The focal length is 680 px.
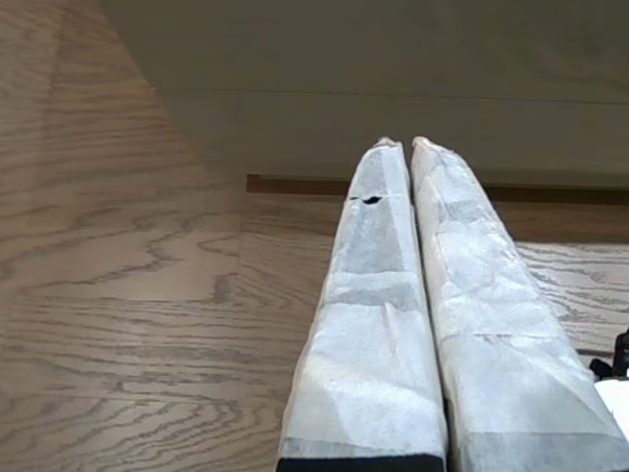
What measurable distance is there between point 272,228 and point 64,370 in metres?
0.33

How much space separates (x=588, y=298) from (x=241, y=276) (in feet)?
1.56

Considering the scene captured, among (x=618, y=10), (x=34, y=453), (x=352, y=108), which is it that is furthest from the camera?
(x=34, y=453)

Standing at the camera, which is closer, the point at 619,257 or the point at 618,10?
the point at 618,10

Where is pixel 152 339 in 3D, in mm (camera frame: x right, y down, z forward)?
(-216, 137, 934)

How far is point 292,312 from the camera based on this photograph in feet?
3.05

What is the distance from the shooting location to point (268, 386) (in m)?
0.91

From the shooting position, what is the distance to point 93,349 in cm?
93.6

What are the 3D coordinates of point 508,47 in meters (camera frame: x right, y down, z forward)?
(0.150, -0.146, 0.514)

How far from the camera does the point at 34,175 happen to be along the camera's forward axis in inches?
39.14

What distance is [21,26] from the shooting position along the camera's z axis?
1050 mm

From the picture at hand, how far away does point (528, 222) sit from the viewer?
0.94 metres

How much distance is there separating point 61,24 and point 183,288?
0.46 meters

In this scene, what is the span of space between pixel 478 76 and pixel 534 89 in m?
0.06

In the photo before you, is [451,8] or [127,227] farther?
[127,227]

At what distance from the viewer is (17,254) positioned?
3.185 ft

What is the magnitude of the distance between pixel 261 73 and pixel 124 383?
52.0 cm

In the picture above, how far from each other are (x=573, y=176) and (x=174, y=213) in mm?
538

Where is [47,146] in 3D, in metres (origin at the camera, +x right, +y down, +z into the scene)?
(-0.388, -0.131, 1.004)

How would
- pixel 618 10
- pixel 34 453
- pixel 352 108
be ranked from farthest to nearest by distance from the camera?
pixel 34 453, pixel 352 108, pixel 618 10

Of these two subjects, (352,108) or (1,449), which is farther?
(1,449)

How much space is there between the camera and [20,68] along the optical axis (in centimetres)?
103.4

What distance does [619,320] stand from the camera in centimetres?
90.2
